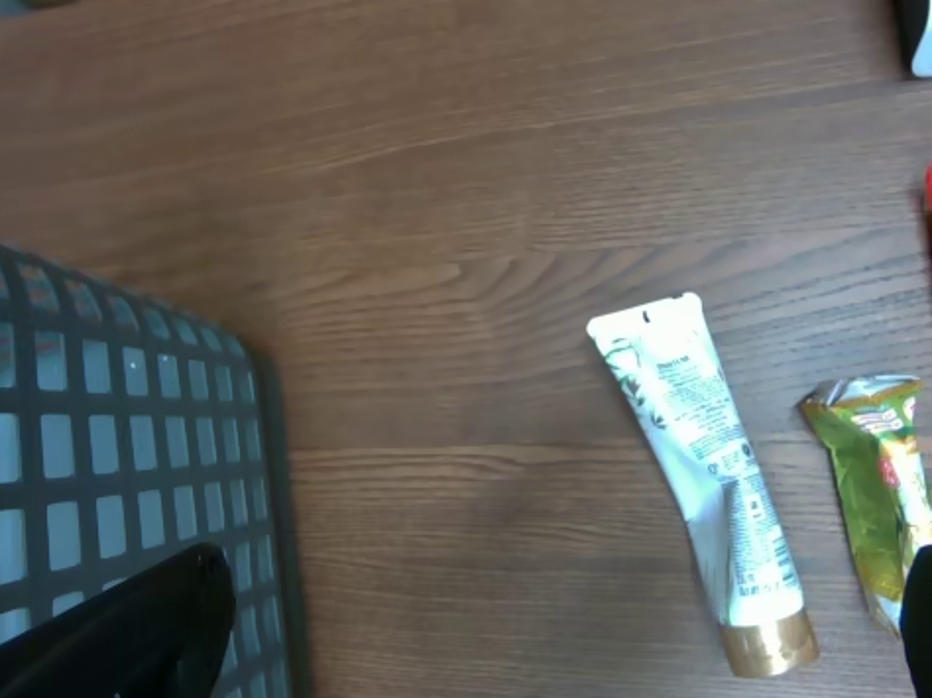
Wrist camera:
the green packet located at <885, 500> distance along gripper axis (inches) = 7
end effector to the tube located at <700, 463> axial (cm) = 21
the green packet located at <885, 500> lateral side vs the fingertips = right
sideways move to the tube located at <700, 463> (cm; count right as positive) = 8
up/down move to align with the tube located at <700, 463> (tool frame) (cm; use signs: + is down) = 13
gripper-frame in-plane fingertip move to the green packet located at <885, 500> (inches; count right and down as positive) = (7, 5)
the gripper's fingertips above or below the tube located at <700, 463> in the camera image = below
